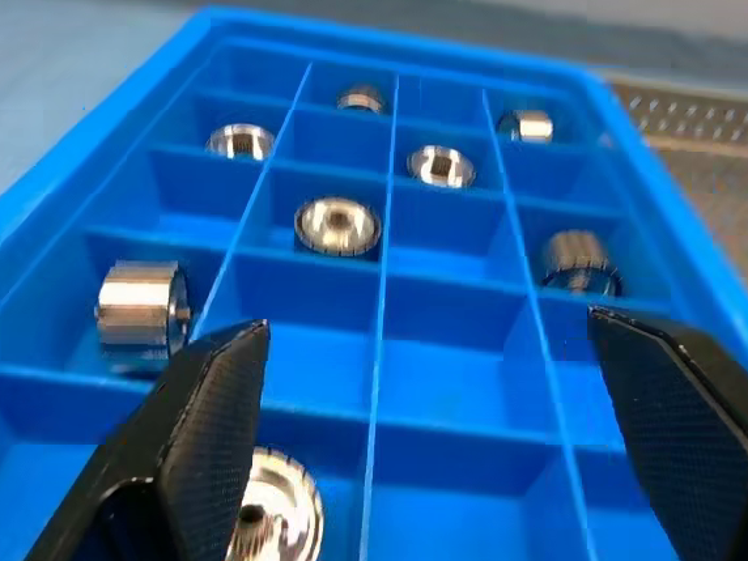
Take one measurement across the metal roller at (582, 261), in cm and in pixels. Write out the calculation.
Physical size ≈ 2.6 cm
Edge pixels: (544, 258), (612, 265)
Size in the image = √((612 - 544)² + (265 - 258)²) = 68 px
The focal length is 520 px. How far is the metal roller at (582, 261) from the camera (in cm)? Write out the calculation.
Depth = focal length · physical size / size in the image = 520 · 2.6 / 68 = 19.9 cm
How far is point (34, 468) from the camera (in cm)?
14.3
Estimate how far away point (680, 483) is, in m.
0.074
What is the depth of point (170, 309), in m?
0.159
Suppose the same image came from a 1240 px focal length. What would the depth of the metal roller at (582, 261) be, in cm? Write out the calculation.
Depth = focal length · physical size / size in the image = 1240 · 2.6 / 68 = 47.4 cm
